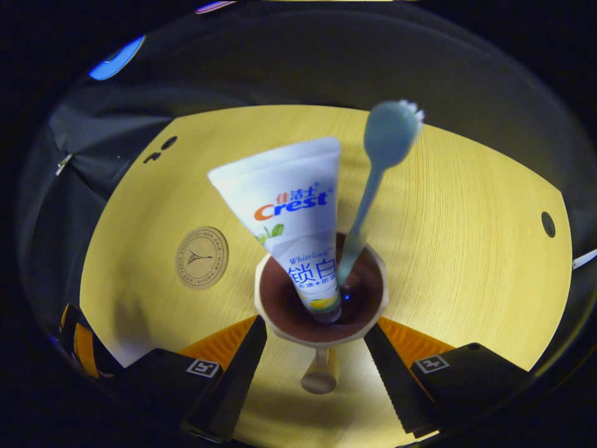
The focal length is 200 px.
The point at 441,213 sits 0.20 m from the camera.
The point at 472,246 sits 0.17 m from the camera.
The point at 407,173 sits 0.24 m from the camera.
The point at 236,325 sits 0.12 m from the camera.
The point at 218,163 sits 0.32 m from the camera.
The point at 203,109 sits 0.41 m from the camera.
